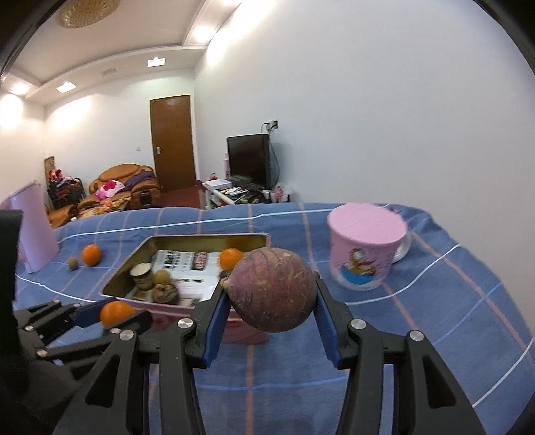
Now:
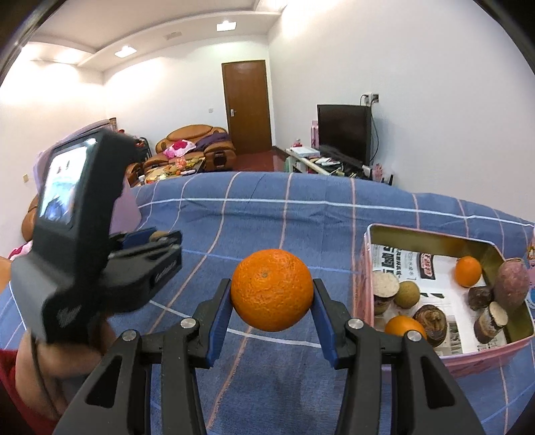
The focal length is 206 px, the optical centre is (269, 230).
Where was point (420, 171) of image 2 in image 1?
[316, 186]
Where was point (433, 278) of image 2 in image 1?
[202, 269]
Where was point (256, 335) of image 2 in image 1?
[88, 299]
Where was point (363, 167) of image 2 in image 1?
[264, 192]
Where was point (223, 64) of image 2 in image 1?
[151, 101]
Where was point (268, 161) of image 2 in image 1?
[194, 196]
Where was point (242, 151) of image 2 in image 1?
[168, 187]
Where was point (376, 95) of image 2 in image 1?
[276, 122]
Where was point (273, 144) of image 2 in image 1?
[197, 179]
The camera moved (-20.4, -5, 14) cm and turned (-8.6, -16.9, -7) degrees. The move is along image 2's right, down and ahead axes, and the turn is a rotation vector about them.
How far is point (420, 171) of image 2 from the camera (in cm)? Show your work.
In image 1: (316, 186)
Lens distortion: too large to triangulate
Depth by eye ≈ 97.7 cm
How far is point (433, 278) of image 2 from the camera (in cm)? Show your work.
In image 1: (202, 269)
Lens distortion: too large to triangulate
Depth by eye ≈ 17.7 cm
